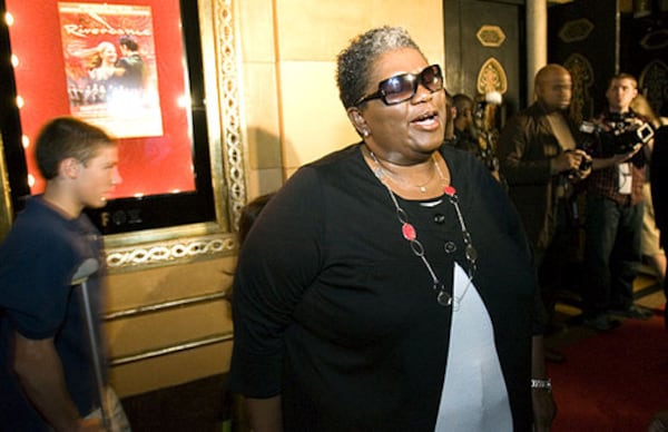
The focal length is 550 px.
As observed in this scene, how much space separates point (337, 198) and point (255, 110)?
6.90 ft

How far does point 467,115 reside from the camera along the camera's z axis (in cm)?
363

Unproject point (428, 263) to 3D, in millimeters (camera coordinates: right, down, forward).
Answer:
(221, 111, 1294)

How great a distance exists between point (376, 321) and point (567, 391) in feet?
8.18

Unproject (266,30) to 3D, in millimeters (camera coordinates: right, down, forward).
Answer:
(-395, -1087, 3223)

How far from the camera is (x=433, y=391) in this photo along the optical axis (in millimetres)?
1284

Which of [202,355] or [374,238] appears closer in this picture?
[374,238]

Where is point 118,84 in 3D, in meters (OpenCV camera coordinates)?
(-1.16, -0.71, 2.95)

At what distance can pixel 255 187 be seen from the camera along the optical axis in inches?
131

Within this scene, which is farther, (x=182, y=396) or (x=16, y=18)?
(x=182, y=396)

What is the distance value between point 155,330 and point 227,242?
65 cm

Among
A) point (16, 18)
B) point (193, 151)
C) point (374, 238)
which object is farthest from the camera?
point (193, 151)

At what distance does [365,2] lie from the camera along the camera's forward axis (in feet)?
11.6

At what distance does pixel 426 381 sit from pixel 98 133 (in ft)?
4.29

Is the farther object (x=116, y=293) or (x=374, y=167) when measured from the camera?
(x=116, y=293)

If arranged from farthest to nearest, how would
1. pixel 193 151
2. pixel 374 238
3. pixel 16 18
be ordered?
pixel 193 151 → pixel 16 18 → pixel 374 238

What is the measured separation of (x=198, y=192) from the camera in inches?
127

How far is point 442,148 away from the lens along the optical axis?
5.21 feet

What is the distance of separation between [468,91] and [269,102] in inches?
90.9

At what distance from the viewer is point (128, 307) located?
305 centimetres

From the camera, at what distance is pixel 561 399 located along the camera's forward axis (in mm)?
3141

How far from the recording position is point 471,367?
1325mm

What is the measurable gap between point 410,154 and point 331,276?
36 centimetres
